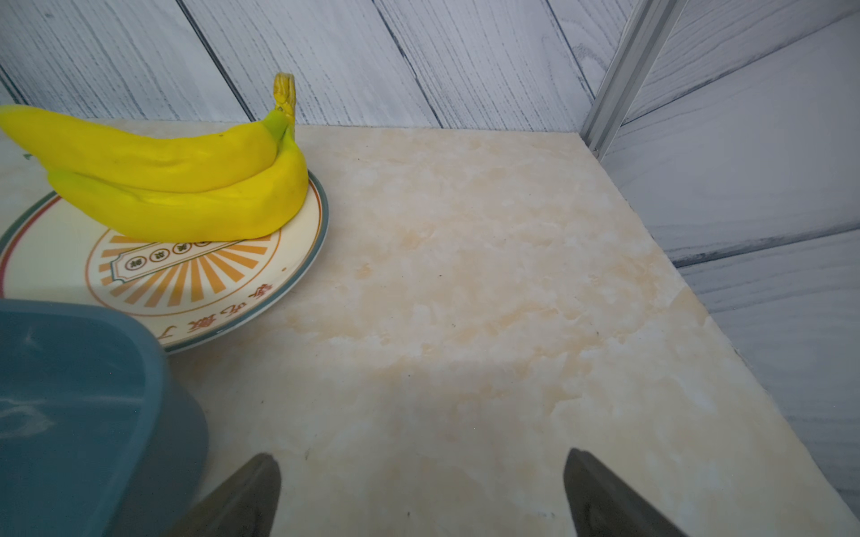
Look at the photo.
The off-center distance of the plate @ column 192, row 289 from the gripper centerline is 15.1 cm left.
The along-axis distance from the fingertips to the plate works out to 10.9 cm.
